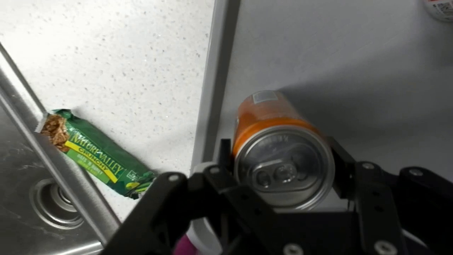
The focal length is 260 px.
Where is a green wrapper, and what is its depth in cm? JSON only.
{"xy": [78, 138], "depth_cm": 26.5}
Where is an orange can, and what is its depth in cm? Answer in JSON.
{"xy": [282, 153], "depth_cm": 14.0}
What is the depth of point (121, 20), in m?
0.247
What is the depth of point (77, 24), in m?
0.253
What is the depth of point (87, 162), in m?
0.272
